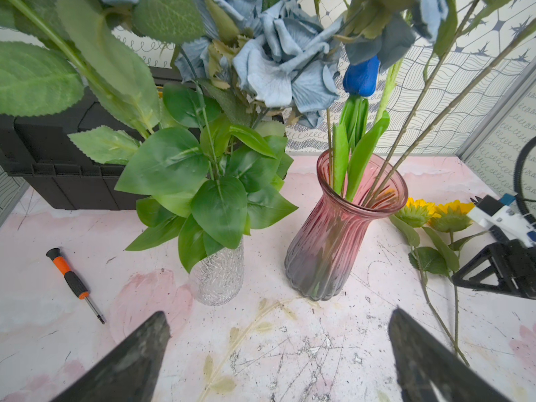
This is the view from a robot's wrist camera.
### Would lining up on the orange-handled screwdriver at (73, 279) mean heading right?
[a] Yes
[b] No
b

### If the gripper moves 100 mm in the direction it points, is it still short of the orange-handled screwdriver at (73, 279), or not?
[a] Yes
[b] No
a

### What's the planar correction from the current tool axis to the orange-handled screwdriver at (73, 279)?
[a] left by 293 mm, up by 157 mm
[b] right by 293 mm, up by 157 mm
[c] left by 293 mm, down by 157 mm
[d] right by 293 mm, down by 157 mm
c

